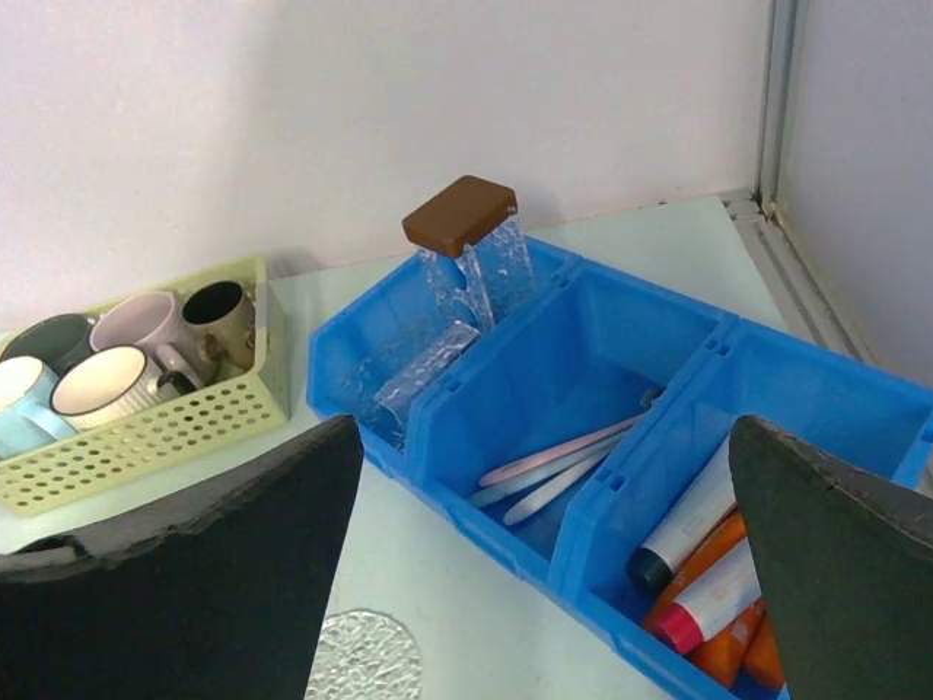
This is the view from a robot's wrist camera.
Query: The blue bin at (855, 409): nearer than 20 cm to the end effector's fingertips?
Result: Nope
